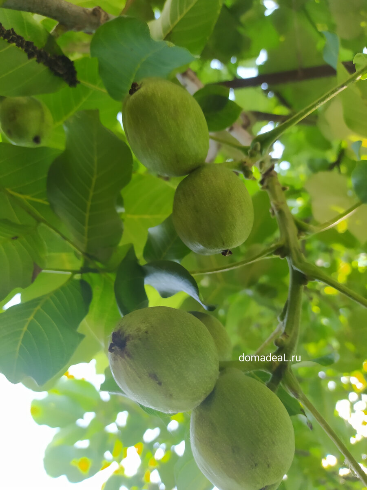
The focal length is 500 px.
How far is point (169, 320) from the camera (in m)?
0.253
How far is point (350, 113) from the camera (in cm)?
34.3
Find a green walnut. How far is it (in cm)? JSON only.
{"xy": [163, 359], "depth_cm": 24.4}
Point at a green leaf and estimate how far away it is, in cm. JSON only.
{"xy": [89, 184], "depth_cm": 31.8}
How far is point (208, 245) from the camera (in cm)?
27.9
